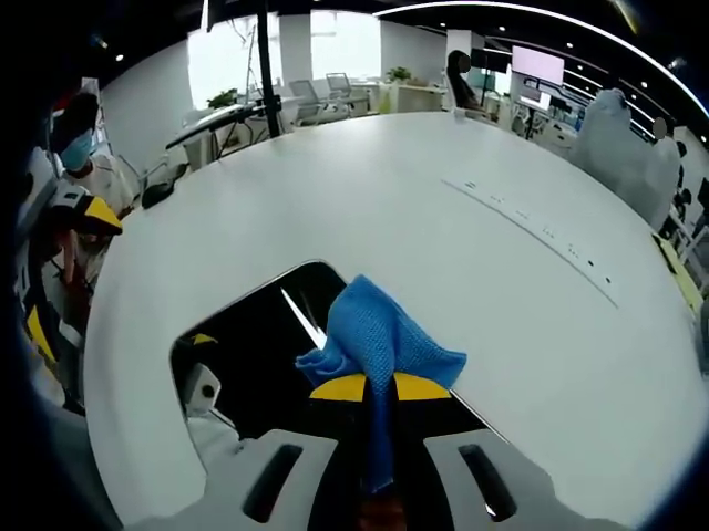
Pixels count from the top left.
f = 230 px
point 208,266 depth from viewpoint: 8.0 in.
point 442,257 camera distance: 8.0 in.
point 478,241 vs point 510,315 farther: Point 478,241.
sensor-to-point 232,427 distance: 4.0 in.
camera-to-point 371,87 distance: 131.9 in.
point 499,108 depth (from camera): 132.7 in.
